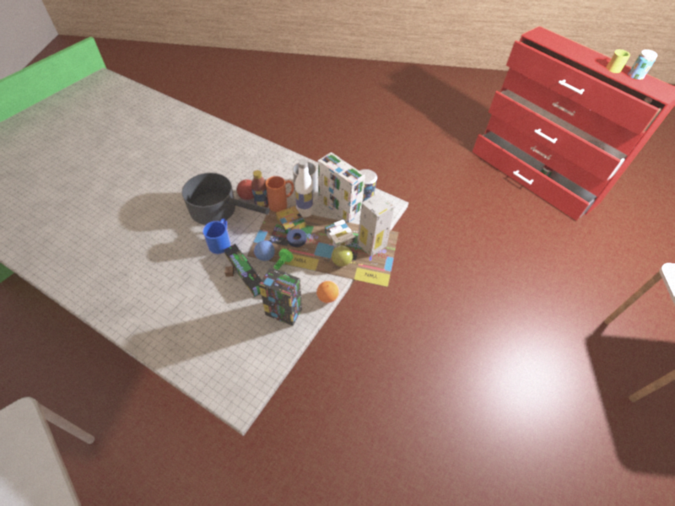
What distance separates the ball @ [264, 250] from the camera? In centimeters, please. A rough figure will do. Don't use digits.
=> One hundred thirty-five centimetres.
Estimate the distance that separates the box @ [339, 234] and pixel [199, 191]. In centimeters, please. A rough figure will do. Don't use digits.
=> Fifty-five centimetres.
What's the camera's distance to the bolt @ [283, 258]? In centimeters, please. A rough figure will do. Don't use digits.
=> One hundred thirty-seven centimetres.
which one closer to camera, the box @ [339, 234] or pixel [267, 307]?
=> Pixel [267, 307].
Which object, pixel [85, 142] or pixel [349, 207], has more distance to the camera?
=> Pixel [85, 142].
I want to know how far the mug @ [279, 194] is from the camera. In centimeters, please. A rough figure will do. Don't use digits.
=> One hundred forty-seven centimetres.
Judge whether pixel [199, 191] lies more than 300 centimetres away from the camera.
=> No.
